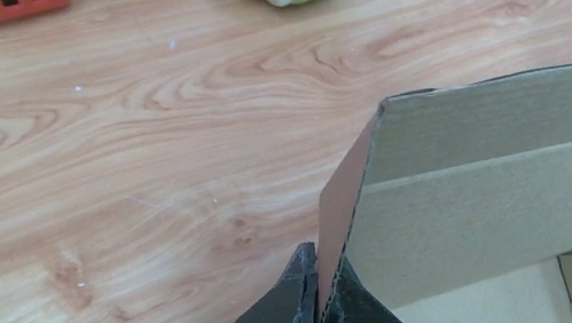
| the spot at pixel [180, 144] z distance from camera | 30 cm |
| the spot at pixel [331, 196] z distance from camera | 12 cm |
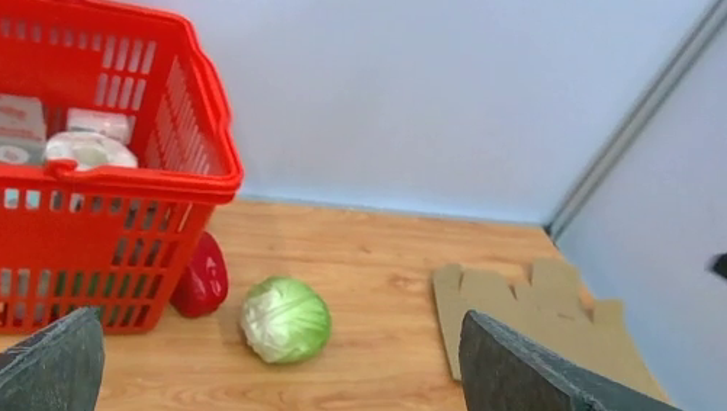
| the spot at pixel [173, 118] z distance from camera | 68 cm |
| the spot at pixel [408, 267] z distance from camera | 93 cm |
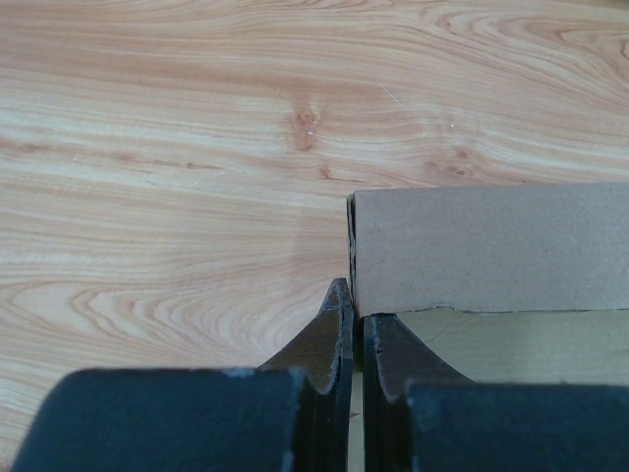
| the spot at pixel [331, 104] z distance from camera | 25 cm |
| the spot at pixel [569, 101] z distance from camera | 24 cm |
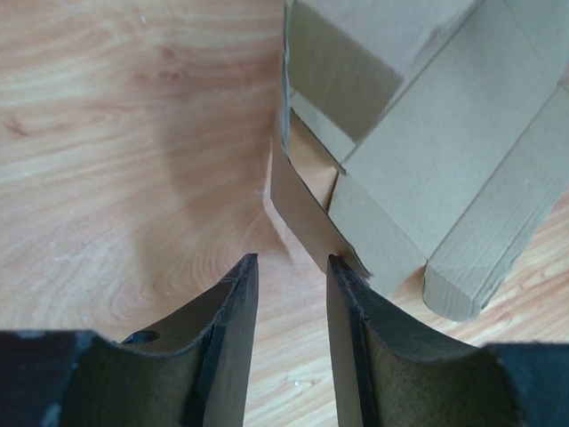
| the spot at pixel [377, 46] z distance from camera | 12 cm |
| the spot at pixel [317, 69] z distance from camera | 15 cm |
